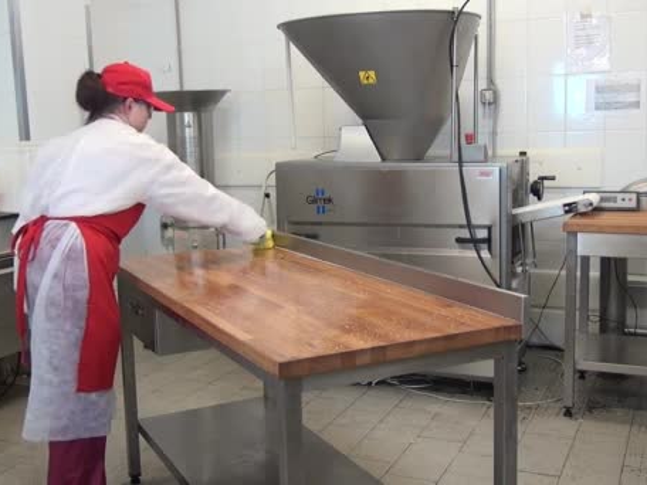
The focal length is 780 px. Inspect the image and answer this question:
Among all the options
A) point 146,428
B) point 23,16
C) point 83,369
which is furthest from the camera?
point 23,16

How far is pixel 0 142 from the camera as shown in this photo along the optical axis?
3450mm

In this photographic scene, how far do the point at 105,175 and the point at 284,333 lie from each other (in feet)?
2.86

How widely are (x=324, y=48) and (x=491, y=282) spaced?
3.83 ft

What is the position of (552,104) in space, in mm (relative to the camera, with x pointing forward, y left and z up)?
(3679, -1058, 640)

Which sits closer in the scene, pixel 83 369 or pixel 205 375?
pixel 83 369

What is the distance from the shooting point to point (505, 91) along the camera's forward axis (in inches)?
148

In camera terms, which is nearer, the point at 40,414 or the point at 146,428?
the point at 40,414

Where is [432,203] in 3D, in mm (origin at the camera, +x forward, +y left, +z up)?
(3264, -447, 161)

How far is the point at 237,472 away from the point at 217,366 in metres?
1.51

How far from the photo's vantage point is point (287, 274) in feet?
7.34

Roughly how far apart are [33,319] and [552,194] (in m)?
2.48

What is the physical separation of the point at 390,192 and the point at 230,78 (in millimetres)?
1568

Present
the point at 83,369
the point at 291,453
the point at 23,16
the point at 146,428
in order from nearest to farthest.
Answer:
the point at 291,453 → the point at 83,369 → the point at 146,428 → the point at 23,16

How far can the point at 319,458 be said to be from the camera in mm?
2398

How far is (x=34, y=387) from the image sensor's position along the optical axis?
2.20 meters

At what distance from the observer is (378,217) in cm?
338

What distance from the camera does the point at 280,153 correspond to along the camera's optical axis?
438cm

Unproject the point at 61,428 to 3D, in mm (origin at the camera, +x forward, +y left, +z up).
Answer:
(2193, 742, -529)

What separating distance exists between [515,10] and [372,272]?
2.05 metres

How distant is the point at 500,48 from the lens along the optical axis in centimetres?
373

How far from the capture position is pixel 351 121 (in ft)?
13.5
